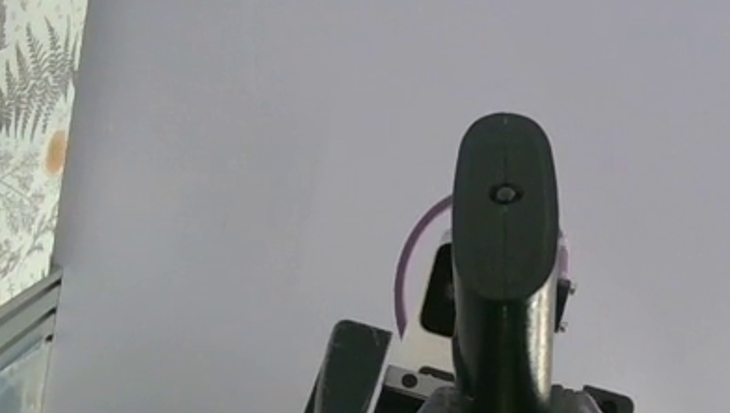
How far does pixel (507, 19) lie from the point of view of this shot?
0.780 meters

how far pixel (507, 19) from pixel (287, 12)
0.205 meters

Next, the distance between pixel (196, 283) and pixel (555, 90).
0.411 meters

